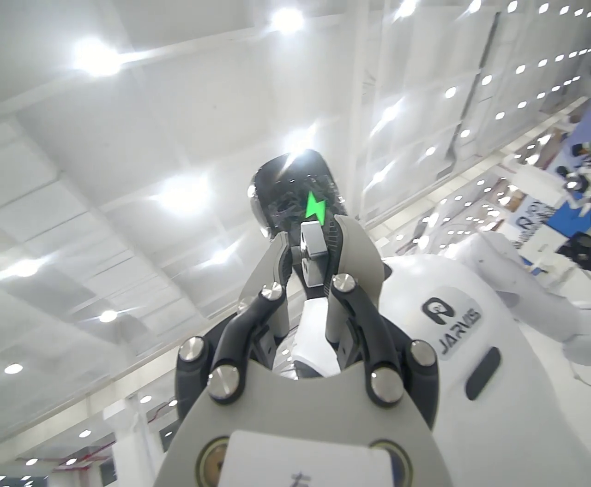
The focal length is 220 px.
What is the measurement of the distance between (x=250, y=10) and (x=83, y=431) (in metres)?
7.889

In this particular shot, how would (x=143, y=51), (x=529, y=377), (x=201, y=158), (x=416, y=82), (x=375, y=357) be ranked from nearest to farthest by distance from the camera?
1. (x=375, y=357)
2. (x=529, y=377)
3. (x=143, y=51)
4. (x=201, y=158)
5. (x=416, y=82)

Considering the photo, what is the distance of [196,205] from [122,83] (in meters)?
1.970

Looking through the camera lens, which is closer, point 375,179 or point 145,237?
point 145,237

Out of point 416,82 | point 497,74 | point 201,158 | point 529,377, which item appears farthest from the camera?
point 497,74

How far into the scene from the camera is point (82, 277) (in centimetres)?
365.6

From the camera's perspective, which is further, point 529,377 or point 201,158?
point 201,158

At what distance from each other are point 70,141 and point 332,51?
4.037m

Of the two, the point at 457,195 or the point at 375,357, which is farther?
the point at 457,195

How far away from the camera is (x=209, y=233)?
4.220 metres

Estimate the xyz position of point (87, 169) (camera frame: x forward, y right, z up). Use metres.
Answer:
(3.036, -3.252, 0.969)

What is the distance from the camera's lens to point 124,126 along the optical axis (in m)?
2.938

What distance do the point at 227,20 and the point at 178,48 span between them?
734mm

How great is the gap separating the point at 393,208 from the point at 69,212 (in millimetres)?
6425

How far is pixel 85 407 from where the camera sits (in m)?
3.894

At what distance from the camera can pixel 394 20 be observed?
10.770 feet

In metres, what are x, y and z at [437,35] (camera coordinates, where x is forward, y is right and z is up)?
(3.621, 2.279, 3.439)

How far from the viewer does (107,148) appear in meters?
3.000

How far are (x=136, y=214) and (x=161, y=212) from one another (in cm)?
40.3

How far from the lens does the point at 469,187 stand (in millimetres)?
5471

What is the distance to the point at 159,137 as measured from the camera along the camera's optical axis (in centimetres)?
315.6

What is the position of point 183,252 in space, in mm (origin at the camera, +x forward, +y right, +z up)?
(4230, -2335, -365)

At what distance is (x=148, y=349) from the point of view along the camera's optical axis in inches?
189.52
